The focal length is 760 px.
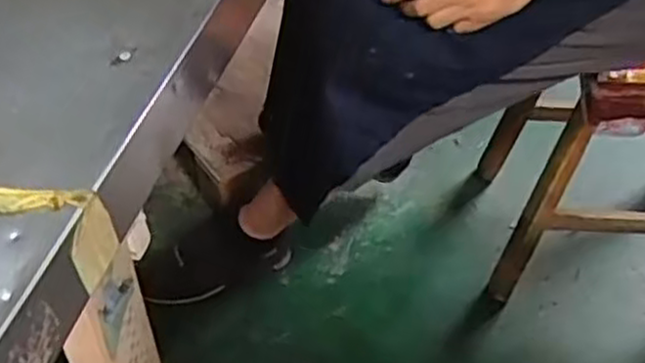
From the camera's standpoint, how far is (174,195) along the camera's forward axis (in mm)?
1452

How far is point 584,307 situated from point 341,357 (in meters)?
0.398

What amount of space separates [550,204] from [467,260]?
0.682 ft

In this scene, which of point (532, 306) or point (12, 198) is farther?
point (532, 306)

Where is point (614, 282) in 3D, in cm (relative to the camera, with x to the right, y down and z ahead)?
(46.9, 16.1, 128.4)

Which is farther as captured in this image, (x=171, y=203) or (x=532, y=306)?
(x=171, y=203)

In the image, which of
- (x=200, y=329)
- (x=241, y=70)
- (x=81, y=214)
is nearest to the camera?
(x=81, y=214)

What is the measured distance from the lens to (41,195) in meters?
0.449

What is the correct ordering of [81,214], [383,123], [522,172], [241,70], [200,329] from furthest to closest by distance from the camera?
[241,70], [522,172], [200,329], [383,123], [81,214]

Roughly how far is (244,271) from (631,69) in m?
0.670

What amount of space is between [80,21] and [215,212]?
76.5 centimetres

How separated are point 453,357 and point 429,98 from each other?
0.462m

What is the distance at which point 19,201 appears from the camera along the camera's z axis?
1.479 feet

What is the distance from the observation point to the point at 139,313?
85.5 cm

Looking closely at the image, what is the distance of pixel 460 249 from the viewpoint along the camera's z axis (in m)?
1.335

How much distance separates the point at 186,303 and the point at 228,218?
16.6cm

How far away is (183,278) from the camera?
4.187 feet

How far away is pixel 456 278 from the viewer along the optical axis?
128.4 centimetres

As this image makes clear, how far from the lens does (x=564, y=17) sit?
856mm

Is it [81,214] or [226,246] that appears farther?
[226,246]

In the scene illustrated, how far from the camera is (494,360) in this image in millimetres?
1179

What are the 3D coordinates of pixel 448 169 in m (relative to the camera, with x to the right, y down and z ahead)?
(0.240, -0.023, 1.493)

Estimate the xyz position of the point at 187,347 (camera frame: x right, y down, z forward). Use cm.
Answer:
(-21.5, 26.3, 121.4)
